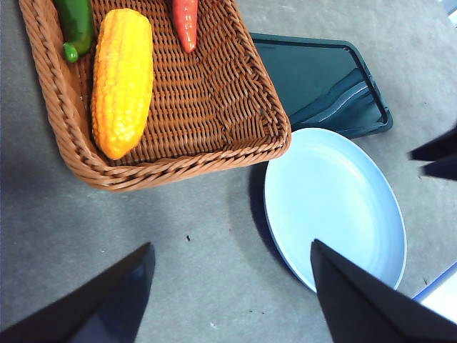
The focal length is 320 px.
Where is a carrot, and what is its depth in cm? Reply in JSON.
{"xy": [186, 21], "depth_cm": 35.6}
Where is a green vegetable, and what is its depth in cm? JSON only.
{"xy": [75, 24], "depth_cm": 27.7}
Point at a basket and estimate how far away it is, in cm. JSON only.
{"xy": [215, 107], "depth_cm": 35.8}
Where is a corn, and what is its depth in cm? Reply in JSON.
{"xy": [123, 80], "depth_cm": 25.8}
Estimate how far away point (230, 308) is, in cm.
28.8
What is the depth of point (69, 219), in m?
0.258
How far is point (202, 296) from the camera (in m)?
0.280
